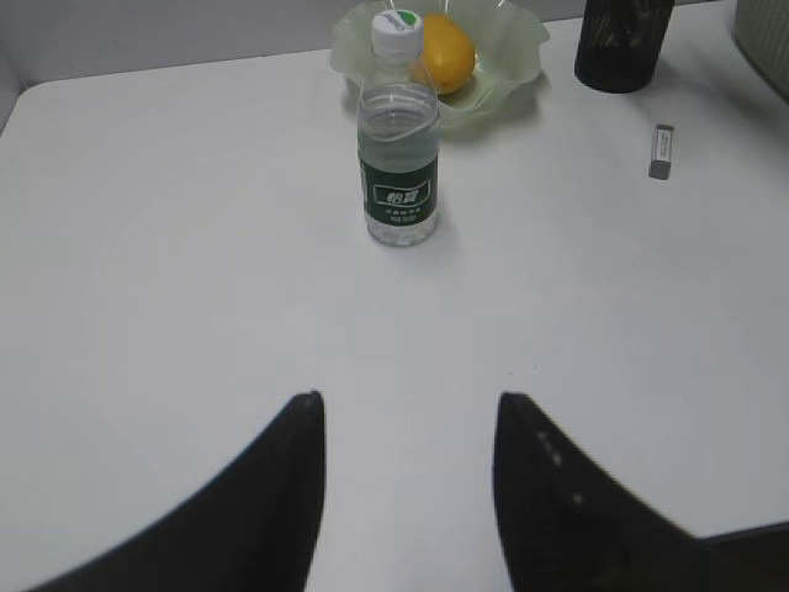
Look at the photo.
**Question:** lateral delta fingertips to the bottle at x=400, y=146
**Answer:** The off-center distance of the bottle at x=400, y=146 from the gripper centerline is 0.001 m left.

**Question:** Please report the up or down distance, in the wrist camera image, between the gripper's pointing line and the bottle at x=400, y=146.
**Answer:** In end-effector coordinates, the vertical delta from the gripper's pointing axis to the bottle at x=400, y=146 is 0.009 m up.

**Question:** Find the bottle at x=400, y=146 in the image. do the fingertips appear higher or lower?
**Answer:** In the image, the fingertips appear lower than the bottle at x=400, y=146.

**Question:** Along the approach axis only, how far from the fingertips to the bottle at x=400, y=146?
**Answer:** The forward offset of the bottle at x=400, y=146 from the gripper's fingertips along the gripper's axis is 0.315 m.

